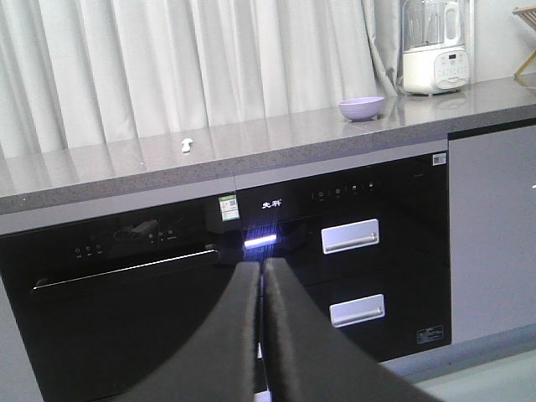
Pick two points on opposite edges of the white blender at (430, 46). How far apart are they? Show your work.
Physical size ≈ 24.4 cm
Edges: (403, 47), (464, 46)
Size in the image = √((464 - 403)² + (47 - 46)²) = 61 px
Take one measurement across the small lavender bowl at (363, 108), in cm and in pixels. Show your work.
Physical size ≈ 11.9 cm
Edges: (341, 111), (382, 106)
Size in the image = √((382 - 341)² + (111 - 106)²) = 41 px
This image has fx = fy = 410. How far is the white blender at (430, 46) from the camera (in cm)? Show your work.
Depth = focal length · physical size / size in the image = 410 · 24.4 / 61 = 164.0 cm
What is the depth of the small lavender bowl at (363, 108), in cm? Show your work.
Depth = focal length · physical size / size in the image = 410 · 11.9 / 41 = 119.0 cm
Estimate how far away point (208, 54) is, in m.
1.549
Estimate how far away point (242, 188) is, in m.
1.058
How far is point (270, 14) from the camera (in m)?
1.538
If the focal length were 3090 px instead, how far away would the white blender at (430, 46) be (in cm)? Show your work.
Depth = focal length · physical size / size in the image = 3090 · 24.4 / 61 = 1236.0 cm
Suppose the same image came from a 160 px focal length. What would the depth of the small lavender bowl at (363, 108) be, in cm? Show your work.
Depth = focal length · physical size / size in the image = 160 · 11.9 / 41 = 46.4 cm
